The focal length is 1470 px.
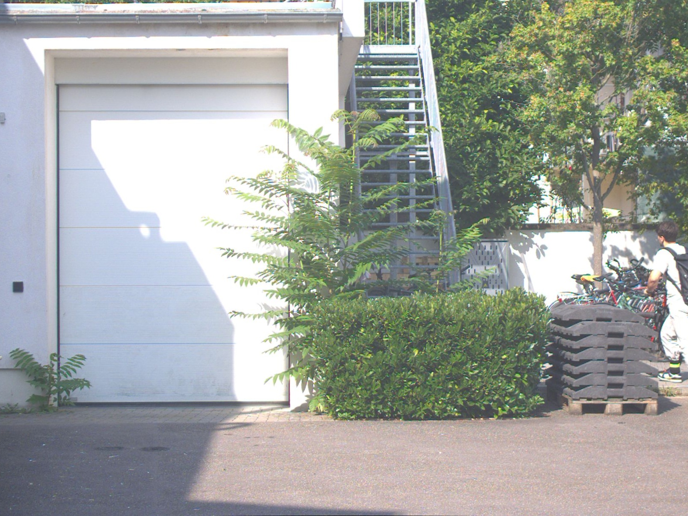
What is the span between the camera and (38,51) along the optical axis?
48.6 feet

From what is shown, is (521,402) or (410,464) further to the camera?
(521,402)

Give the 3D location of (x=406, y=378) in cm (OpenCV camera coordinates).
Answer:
(55, 104, 1283)

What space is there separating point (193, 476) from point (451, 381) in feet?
12.1

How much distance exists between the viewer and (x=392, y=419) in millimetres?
13049

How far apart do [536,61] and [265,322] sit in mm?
8119

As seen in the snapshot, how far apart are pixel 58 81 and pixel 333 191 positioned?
299cm

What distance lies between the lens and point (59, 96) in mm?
14885

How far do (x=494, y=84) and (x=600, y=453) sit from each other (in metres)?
15.3

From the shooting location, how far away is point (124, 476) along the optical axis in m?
9.82

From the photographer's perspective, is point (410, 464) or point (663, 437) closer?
point (410, 464)

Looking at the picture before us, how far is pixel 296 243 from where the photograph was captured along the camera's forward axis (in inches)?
568

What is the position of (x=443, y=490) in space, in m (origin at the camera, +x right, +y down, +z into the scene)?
(0.63, 1.46, 9.34)

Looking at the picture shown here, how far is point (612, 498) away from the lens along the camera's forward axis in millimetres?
9167

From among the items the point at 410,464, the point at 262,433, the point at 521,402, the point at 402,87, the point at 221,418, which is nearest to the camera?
the point at 410,464

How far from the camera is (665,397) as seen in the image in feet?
43.5

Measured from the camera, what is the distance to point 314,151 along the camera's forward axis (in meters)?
14.9

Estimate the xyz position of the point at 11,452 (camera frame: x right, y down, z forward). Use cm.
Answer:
(-246, 142, 1087)

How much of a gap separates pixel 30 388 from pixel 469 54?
525 inches

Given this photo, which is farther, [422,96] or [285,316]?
[422,96]

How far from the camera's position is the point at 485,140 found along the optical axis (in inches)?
986

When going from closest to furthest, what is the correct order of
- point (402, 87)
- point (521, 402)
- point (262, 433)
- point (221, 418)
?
point (262, 433) → point (521, 402) → point (221, 418) → point (402, 87)

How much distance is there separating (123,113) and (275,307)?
2.59 m
